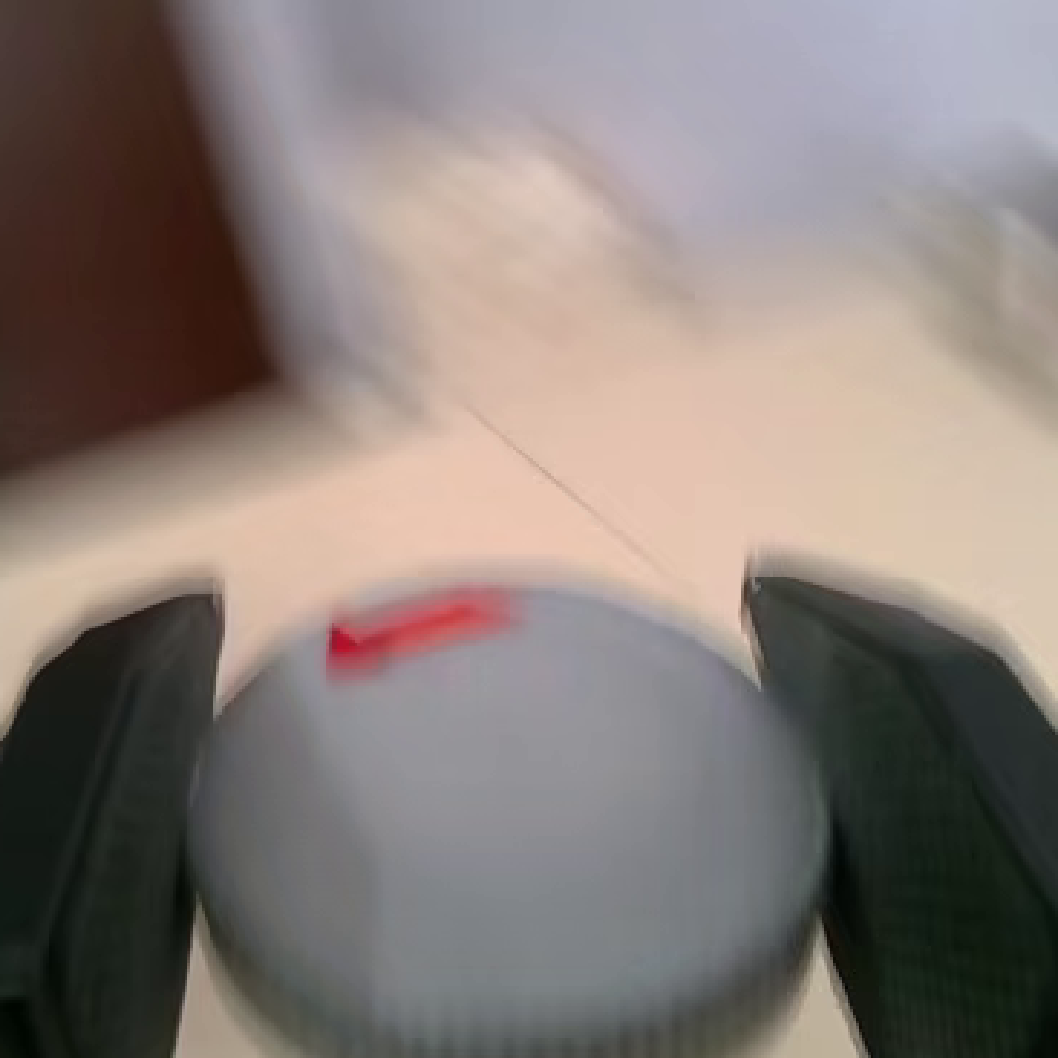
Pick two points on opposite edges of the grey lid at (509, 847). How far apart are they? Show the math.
Real size ≈ 4.4 cm
Opposite edges: (191, 847), (825, 847)
Apparent size = 825 - 191 = 634 px
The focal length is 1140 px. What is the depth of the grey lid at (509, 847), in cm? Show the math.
Distance from the camera = focal length · real size / apparent size = 1140 · 4.4 / 634 = 7.9 cm
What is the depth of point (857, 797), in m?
0.077
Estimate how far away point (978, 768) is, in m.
0.065
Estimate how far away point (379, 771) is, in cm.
8.3
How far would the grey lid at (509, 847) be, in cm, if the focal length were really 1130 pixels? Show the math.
Distance from the camera = focal length · real size / apparent size = 1130 · 4.4 / 634 = 7.8 cm
